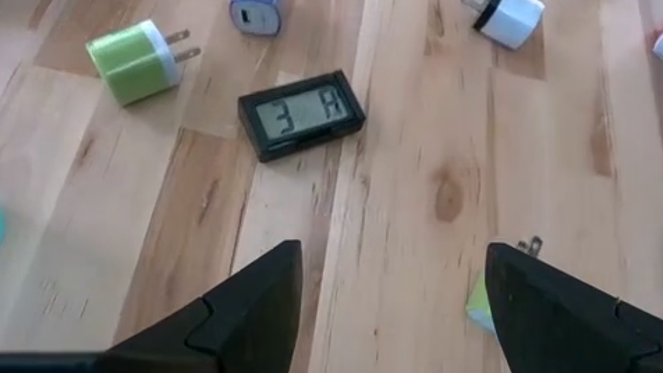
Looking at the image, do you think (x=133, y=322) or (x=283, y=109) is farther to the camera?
(x=283, y=109)

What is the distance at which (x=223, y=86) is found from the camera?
26.1cm

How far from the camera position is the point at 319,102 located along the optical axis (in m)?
0.254

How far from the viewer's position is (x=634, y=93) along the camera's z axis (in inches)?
12.39

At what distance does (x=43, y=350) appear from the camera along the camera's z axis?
0.647 feet

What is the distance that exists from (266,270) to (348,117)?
17.2 centimetres

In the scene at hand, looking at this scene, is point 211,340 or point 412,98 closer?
point 211,340

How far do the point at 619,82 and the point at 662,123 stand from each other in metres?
0.041

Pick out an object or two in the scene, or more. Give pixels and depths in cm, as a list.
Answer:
- white plug (506, 14): 28.6 cm
- green charger (134, 61): 22.6 cm

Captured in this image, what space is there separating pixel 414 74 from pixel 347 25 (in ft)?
0.177

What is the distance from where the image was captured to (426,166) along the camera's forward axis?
0.864ft

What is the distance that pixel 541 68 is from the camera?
30.9 centimetres

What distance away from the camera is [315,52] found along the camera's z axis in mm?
282

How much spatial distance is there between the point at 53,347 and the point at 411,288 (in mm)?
166

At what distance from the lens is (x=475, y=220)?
255 mm

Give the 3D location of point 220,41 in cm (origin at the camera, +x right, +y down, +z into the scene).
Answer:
(-6.6, -8.6, 27.3)

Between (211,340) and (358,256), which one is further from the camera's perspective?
(358,256)

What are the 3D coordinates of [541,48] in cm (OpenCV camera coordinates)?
(15.0, -9.9, 31.6)
